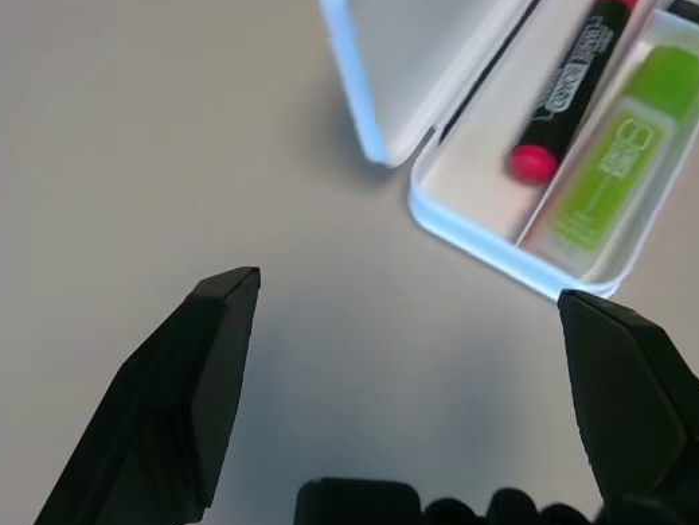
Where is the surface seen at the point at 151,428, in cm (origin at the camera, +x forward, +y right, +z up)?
(7.6, -2.8, -2.3)

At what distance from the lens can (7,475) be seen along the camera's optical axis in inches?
7.08

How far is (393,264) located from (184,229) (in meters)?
0.083

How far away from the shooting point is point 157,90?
0.241 metres

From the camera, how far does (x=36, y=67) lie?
252mm

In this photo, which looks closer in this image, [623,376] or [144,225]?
[623,376]

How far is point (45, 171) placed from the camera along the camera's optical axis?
229 mm

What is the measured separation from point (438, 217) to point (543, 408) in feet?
0.246

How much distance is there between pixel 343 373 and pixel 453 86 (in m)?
0.118

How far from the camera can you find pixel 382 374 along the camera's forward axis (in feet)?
0.599

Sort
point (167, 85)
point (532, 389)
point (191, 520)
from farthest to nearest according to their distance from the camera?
point (167, 85) → point (532, 389) → point (191, 520)

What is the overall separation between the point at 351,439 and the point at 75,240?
0.436ft

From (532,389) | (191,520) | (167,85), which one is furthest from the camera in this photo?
(167,85)

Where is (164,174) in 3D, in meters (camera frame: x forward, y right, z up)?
(0.223, -0.076, 0.036)

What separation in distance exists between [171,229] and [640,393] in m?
0.176

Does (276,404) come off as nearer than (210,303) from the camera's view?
No

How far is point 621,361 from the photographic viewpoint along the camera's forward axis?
93 mm

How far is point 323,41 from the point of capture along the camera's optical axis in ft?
0.798

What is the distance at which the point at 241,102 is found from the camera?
23.4 cm

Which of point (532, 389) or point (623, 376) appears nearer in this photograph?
point (623, 376)

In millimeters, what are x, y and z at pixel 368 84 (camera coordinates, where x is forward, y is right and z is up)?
(157, 6, 52)

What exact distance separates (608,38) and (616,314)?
6.45 inches

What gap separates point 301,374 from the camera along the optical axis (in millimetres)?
185
